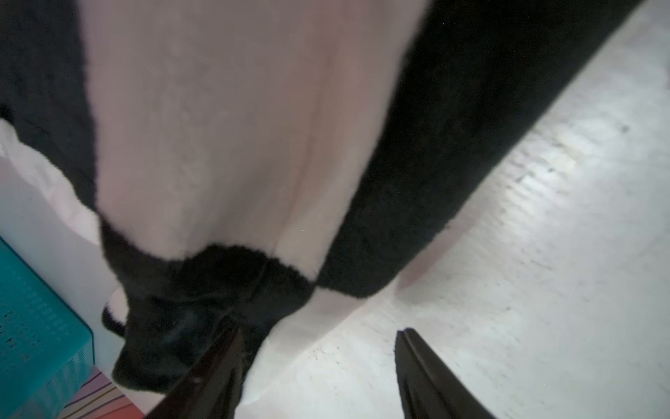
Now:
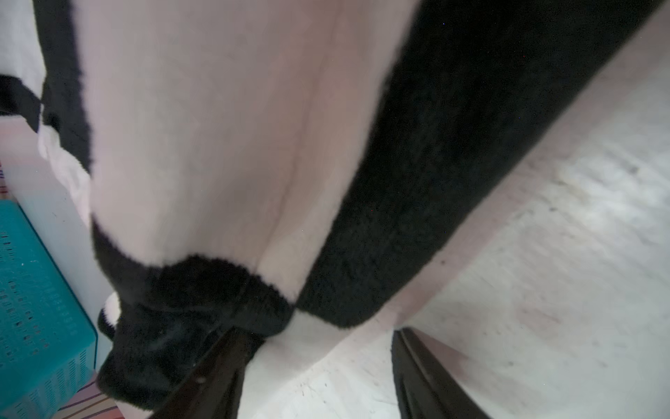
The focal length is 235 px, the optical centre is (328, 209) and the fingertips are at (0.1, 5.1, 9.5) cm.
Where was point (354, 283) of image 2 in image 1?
[374, 256]
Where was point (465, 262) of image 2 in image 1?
[469, 225]
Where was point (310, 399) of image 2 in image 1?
[323, 362]
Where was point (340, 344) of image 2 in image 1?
[355, 312]
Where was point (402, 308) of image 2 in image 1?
[410, 271]
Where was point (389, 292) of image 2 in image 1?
[405, 261]
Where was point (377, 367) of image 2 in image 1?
[386, 326]
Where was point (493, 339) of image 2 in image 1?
[493, 289]
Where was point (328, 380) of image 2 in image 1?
[341, 343]
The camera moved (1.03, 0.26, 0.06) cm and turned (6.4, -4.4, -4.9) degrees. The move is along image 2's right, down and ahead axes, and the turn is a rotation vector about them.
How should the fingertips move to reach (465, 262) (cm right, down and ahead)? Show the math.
In image 1: (469, 225)
Lens distortion: small
Corrected for the turn = (469, 225) rotated by (-6.4, 4.4, 4.9) degrees = (494, 267)
Disparity in x = 494 - 465 = 29 px
Pixels from centre = 494 - 328 = 166 px
Depth = (focal length · move right - pixels from centre · move ahead) / disparity = (235 · 1.03 - 166 · 0.06) / 29 = (242.05 - 9.96) / 29 = 232.09 / 29 = 8.0 cm
Right of the camera = (x - centre x) · depth / focal length = (465 - 328) · 8.0 / 235 = 4.7 cm
Down from the camera = (y - centre y) · depth / focal length = (262 - 209) · 8.0 / 235 = 1.8 cm
From the fingertips = (right, down, depth) - fingertips = (4.7, 1.8, 8.0) - (0.1, 5.1, 9.5) = (4.6, -3.3, -1.5) cm
Would closing now pinch that exact spot? no
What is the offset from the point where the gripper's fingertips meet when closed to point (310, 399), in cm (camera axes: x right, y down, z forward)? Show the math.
In image 1: (323, 362)
Lens distortion: small, but non-square pixels can throw off triangulation
Depth ≈ 14.0 cm
Right of the camera ≈ -1.1 cm
Down from the camera ≈ 10.6 cm
From the fingertips = (right, down, depth) - fingertips = (-1.1, 10.6, 14.0) - (0.1, 5.1, 9.5) = (-1.2, 5.5, 4.5) cm
Would closing now pinch that exact spot? no
